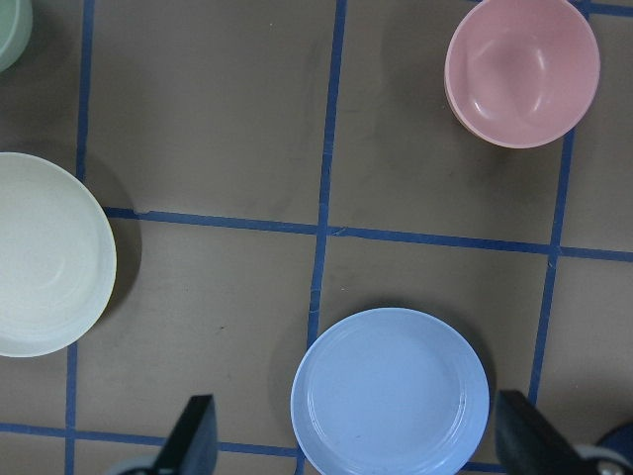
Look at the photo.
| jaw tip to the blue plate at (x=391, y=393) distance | 0.35 m |
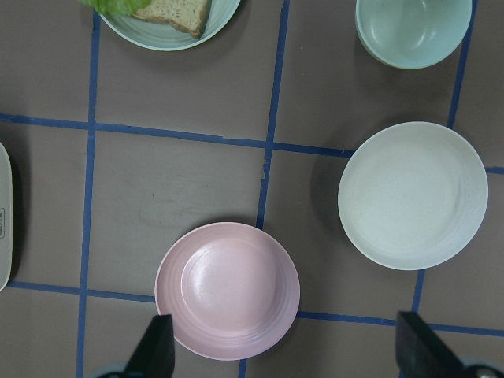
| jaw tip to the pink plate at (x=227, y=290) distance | 0.39 m |
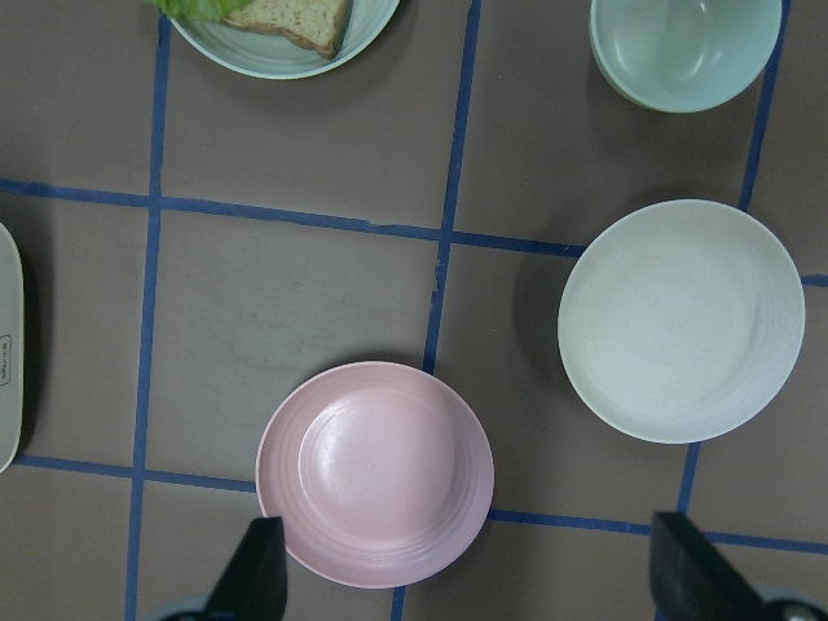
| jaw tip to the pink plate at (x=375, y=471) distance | 0.39 m |
